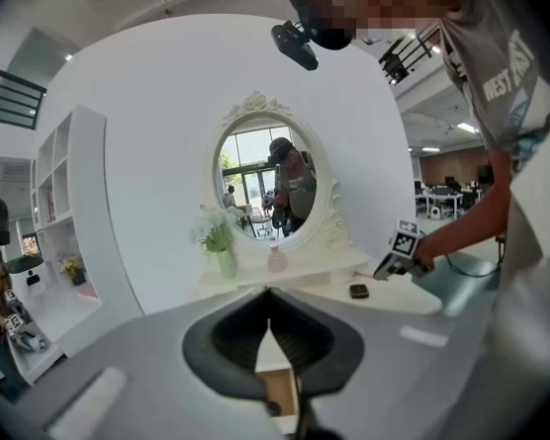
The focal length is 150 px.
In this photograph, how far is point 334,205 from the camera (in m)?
0.672

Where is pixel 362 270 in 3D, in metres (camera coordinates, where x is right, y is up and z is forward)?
(0.394, -0.227, 0.609)

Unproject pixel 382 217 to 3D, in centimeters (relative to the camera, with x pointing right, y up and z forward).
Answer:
(62.0, 1.3, 76.9)

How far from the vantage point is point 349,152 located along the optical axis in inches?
27.41

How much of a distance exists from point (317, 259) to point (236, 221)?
0.409m

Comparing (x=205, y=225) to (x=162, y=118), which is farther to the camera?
(x=162, y=118)

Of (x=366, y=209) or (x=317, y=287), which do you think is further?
(x=366, y=209)

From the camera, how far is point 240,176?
65.1 cm

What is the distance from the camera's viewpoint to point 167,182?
2.119 ft

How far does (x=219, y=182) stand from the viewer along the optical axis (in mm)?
632

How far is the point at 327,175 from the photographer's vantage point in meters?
0.656

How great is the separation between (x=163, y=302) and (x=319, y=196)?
3.674ft

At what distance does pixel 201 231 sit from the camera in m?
0.483

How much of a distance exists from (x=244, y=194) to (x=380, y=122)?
0.901 meters

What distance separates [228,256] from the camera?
58.3 centimetres

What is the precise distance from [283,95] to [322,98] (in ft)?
0.700

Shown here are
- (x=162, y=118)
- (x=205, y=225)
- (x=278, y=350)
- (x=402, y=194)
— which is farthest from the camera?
(x=402, y=194)

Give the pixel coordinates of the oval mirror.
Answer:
(268, 183)
